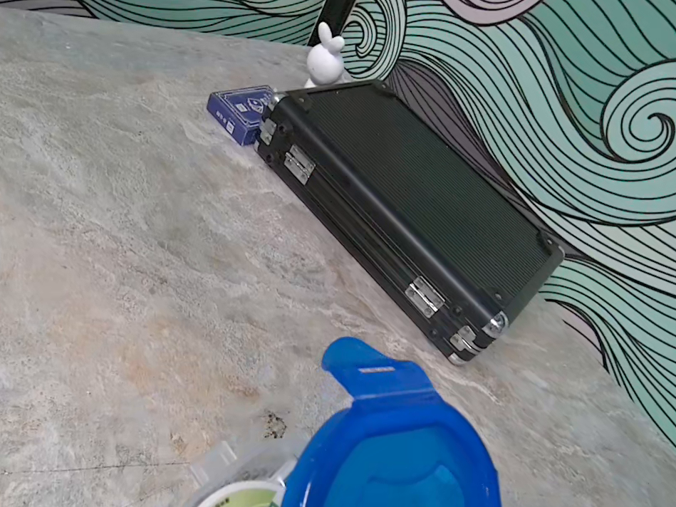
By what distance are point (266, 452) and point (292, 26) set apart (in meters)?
0.671

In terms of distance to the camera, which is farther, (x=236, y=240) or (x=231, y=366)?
(x=236, y=240)

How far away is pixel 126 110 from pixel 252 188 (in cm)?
14.3

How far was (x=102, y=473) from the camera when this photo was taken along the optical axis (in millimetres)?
243

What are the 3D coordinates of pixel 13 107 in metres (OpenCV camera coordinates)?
(-0.277, -0.117, 0.387)

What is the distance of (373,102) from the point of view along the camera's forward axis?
0.592m

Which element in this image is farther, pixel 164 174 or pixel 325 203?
pixel 325 203

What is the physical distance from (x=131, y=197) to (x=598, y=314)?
55.2 centimetres

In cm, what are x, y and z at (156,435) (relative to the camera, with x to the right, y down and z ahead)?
(-11.2, 10.5, 27.3)

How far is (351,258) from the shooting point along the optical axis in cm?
49.4

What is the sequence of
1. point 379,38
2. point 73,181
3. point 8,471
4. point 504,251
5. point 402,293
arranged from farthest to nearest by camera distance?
point 379,38, point 504,251, point 402,293, point 73,181, point 8,471

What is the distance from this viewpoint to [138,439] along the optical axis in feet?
0.872

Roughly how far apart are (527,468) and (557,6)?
0.490 metres

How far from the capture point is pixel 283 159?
501mm

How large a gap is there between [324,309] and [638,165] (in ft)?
1.308

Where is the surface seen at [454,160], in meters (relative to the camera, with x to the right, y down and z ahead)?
(0.126, -0.095, 0.594)

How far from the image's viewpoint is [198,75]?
1.892 feet

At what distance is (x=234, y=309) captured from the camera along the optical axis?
0.374 meters

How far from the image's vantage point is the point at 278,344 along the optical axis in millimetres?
374

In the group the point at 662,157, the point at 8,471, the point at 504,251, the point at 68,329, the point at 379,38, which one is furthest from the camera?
the point at 379,38

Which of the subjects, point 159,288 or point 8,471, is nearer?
point 8,471

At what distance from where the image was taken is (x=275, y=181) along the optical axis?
514 mm

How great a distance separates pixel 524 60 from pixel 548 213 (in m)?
0.179
